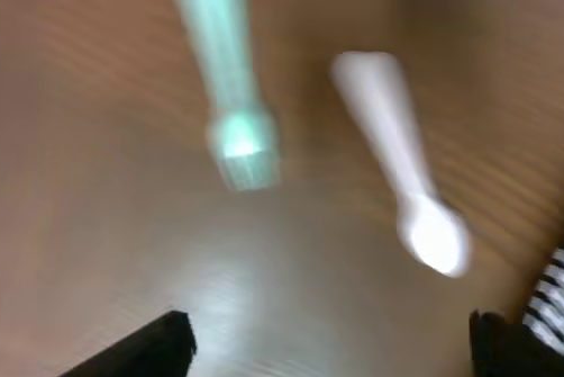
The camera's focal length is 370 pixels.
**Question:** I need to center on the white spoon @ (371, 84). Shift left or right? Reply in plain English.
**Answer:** The answer is right.

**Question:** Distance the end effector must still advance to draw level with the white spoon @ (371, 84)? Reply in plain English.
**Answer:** About 17.3cm along the axis.

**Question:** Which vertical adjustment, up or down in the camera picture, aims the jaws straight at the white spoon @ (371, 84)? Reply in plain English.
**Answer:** Move up in the image.

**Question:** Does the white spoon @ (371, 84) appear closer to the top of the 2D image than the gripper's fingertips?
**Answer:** Yes.

